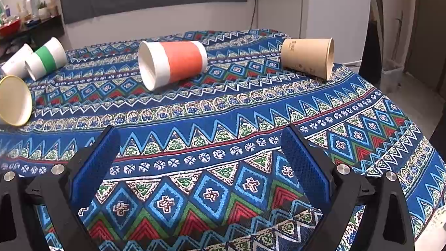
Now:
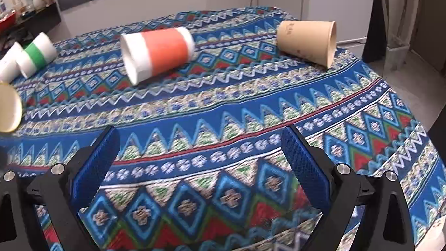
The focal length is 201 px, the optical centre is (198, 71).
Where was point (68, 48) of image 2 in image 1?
[77, 56]
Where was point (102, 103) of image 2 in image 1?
[119, 105]
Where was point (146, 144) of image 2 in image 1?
[166, 140]
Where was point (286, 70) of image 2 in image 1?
[290, 82]
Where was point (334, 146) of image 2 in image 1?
[337, 141]
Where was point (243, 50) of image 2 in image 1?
[249, 66]
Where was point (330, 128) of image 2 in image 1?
[333, 127]
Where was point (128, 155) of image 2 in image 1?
[149, 150]
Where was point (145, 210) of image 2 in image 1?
[168, 199]
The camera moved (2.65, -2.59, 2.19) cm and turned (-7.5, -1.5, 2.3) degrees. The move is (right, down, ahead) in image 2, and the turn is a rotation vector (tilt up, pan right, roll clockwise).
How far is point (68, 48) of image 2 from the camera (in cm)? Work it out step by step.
Match in image 1: (77, 56)
Lens distortion: too large to triangulate
Depth by eye ≈ 41.6 cm
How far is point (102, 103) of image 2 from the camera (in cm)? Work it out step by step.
Match in image 1: (119, 105)
Lens distortion: too large to triangulate
Depth by eye ≈ 24.3 cm
